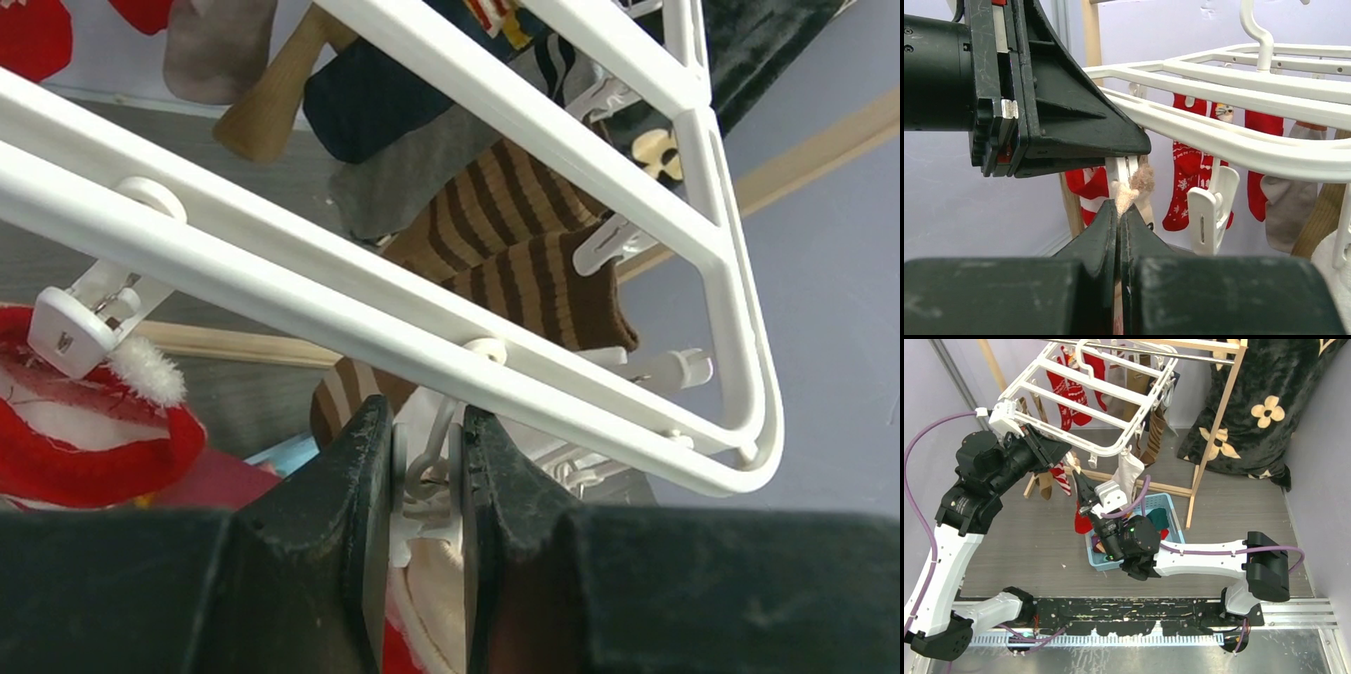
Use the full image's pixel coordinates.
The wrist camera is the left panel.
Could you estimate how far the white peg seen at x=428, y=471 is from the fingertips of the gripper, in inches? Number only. 0.6
